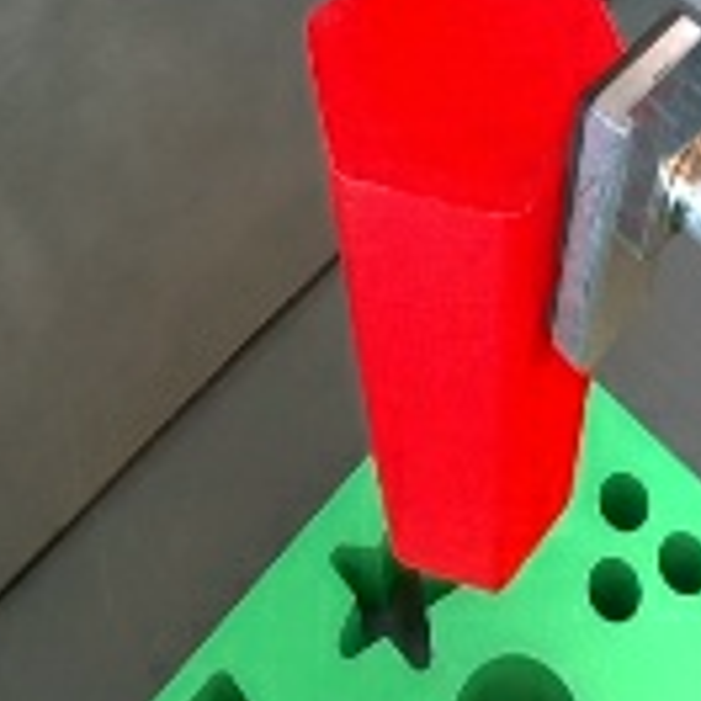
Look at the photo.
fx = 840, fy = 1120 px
Question: Compute the norm of the vector from point x=257, y=130 to point x=39, y=645. [cm]
Answer: About 22.3 centimeters apart.

Question: Compute the norm of the vector from point x=231, y=443 to point x=151, y=661. [cm]
Answer: About 9.3 centimeters apart.

Question: Compute the norm of the vector from point x=661, y=480 to point x=220, y=406. [cm]
Answer: About 23.1 centimeters apart.

Question: Estimate depth: point x=39, y=645. [cm]
Answer: Somewhere near 40.5 centimeters.

Question: I need to know which is nearer the camera, point x=661, y=480 or point x=650, y=411.
Answer: Point x=661, y=480 is closer.

